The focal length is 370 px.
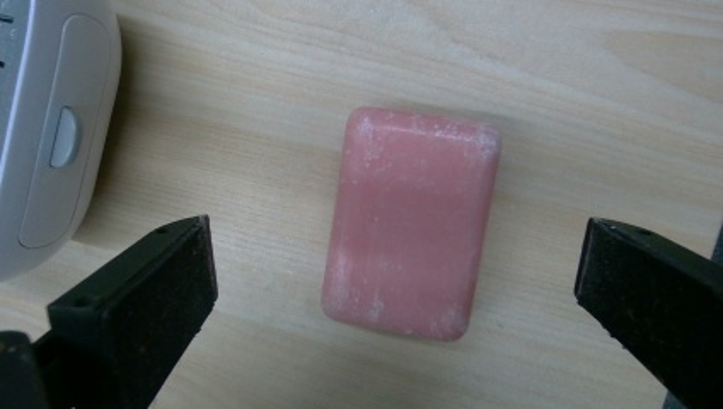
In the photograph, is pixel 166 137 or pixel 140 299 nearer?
pixel 140 299

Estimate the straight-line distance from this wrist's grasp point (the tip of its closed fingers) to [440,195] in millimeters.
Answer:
22

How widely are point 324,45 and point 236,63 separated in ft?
0.128

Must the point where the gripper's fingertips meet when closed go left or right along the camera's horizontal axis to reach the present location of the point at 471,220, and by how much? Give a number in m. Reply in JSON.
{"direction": "right", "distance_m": 0.027}

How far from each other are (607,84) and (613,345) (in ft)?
0.333

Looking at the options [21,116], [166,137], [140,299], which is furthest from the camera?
[166,137]

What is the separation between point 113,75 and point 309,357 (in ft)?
0.448

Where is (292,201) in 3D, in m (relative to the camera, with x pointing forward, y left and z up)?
(0.158, 0.029, 0.001)

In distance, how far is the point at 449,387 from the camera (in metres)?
0.154

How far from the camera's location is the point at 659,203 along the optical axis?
0.140 m

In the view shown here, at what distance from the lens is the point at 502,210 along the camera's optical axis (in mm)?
147

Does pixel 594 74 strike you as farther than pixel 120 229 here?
No

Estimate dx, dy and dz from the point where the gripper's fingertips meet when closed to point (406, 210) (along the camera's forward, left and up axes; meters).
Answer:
(0.011, -0.006, 0.004)

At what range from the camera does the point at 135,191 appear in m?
0.167

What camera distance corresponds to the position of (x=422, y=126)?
0.121 meters

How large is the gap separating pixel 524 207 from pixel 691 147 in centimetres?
6.3

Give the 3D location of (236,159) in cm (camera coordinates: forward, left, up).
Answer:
(16.0, 5.4, 1.9)

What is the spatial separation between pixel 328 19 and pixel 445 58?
5.1cm

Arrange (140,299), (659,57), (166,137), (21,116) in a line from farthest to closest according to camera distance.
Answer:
(166,137), (659,57), (21,116), (140,299)

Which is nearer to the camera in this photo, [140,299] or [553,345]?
[140,299]

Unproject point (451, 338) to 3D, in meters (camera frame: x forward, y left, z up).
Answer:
(0.125, -0.030, -0.045)

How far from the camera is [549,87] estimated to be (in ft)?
0.467

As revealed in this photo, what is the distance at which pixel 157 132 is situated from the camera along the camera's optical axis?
0.538 feet

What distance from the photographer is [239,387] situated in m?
0.166

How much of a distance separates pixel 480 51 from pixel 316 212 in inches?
3.62

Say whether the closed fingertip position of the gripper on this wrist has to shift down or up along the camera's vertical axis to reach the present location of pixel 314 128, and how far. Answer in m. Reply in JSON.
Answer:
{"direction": "up", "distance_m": 0.038}

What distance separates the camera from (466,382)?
153 mm
